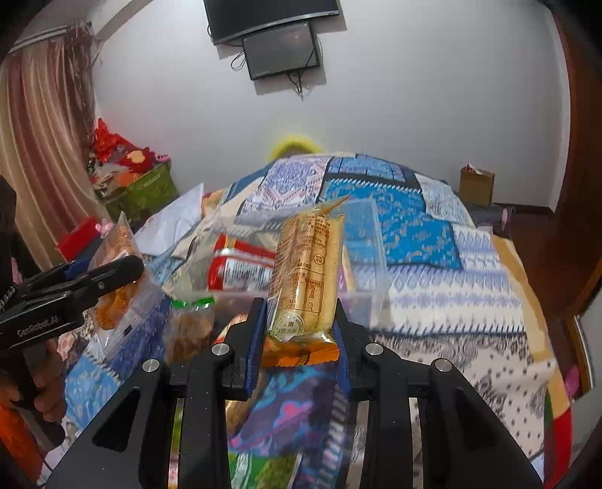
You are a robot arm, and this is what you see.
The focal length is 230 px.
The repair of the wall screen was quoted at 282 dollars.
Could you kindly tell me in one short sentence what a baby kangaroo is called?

A baby kangaroo is called a joey.

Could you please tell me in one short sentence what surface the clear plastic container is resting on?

It is resting on a bed with a patchwork-style cover.

How far from the camera would you say the red-and-white packet at (241, 265) is in cm? Leave out the unit.

28.5

Need the farther of the patterned bedspread at (452, 301) and the tan biscuit pack at (305, 278) from the camera.

patterned bedspread

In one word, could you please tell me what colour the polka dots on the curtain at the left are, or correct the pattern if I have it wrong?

Striped

Is the separation between the spot at pixel (320, 180) and the camera under 40 cm? Yes or no?

no

So which is further, the spot at pixel (329, 413) or the spot at pixel (266, 102)?

spot at pixel (266, 102)

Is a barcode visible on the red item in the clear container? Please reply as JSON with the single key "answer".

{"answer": "yes"}

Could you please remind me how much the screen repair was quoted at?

282 dollars

